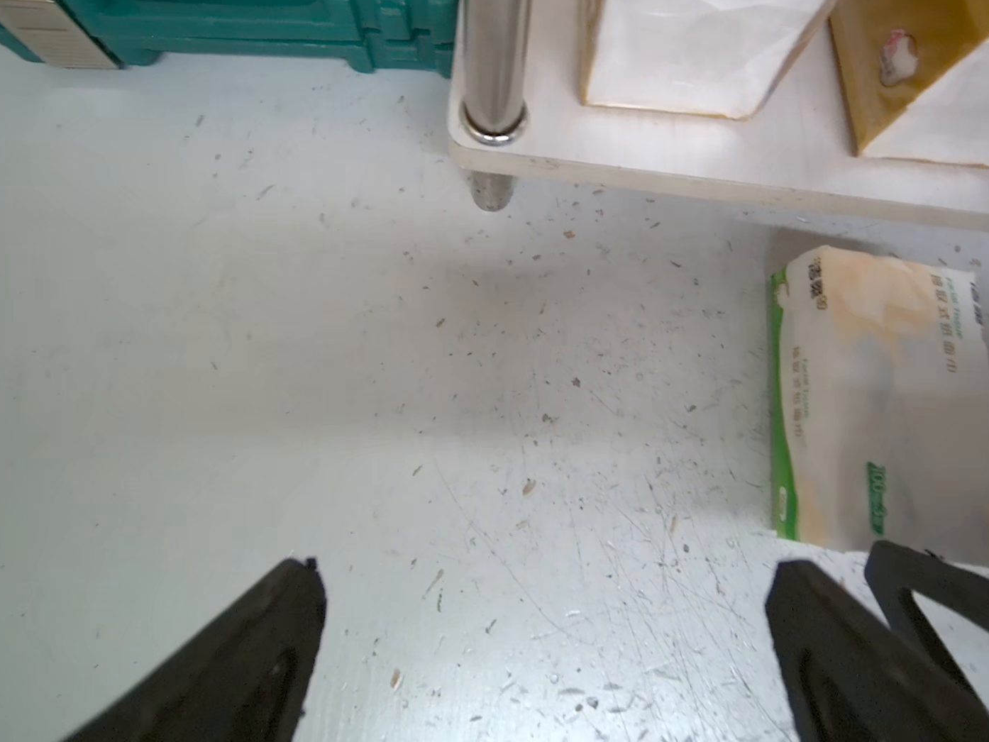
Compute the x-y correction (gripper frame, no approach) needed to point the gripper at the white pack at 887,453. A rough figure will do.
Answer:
Right 15 centimeters; down 6 centimeters.
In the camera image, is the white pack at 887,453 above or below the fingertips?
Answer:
Above.
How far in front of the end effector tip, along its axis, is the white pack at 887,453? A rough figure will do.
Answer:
10 centimeters.
